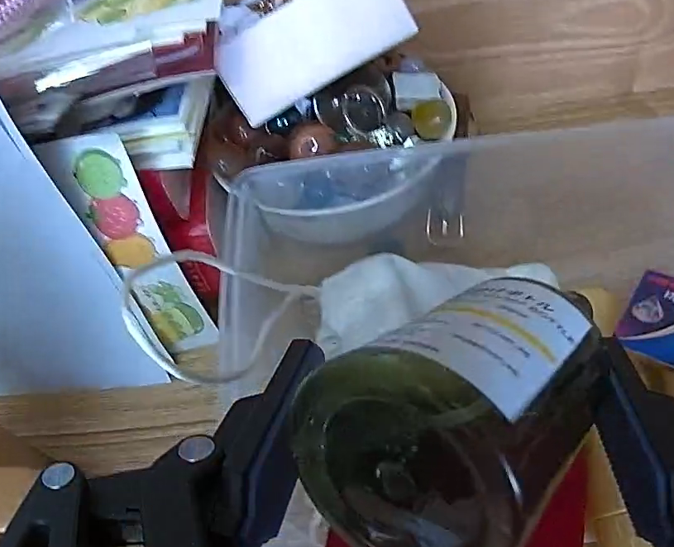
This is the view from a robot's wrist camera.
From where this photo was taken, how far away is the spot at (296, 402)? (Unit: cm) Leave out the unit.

9.3

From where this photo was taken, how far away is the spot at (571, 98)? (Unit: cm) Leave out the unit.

27.4

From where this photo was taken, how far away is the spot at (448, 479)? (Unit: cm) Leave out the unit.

7.3

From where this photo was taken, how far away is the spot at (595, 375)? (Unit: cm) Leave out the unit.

9.1

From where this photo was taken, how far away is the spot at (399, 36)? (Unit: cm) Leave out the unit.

16.5

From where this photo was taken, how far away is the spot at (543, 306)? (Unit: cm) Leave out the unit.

9.1

